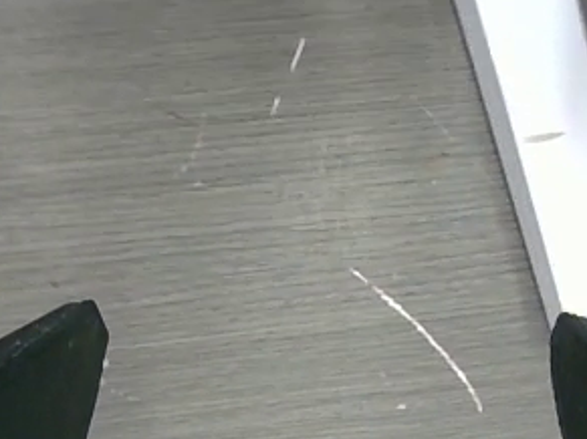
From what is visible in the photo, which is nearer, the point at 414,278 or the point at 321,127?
the point at 321,127

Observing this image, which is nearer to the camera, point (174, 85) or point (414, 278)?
point (174, 85)

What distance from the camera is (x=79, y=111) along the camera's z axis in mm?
246

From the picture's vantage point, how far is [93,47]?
23.9 centimetres

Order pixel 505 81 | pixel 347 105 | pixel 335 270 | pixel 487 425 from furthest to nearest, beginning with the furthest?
pixel 487 425
pixel 335 270
pixel 347 105
pixel 505 81

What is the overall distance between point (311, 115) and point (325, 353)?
8.6 centimetres

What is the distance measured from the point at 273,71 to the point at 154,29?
1.47 inches

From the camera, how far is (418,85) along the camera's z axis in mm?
248

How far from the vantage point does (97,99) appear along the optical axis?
0.245 metres

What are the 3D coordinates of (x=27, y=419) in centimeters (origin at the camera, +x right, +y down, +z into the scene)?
(-3.8, 2.9, 11.5)

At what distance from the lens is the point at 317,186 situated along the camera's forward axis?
258 mm

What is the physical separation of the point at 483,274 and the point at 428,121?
6.0 centimetres

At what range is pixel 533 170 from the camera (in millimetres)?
237

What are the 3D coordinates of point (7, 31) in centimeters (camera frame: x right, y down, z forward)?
(-8.4, -5.5, 23.6)

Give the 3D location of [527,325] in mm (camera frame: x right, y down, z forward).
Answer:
(85, 38, 281)

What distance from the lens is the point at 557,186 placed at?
23.9 centimetres

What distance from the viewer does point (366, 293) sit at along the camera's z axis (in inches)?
10.76

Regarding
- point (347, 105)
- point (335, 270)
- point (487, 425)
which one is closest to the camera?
point (347, 105)

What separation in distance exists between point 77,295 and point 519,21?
6.51 inches

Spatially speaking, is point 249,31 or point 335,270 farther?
point 335,270

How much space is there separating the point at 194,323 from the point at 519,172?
0.120 metres

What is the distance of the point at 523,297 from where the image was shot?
0.277 meters

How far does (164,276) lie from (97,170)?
4.2 centimetres
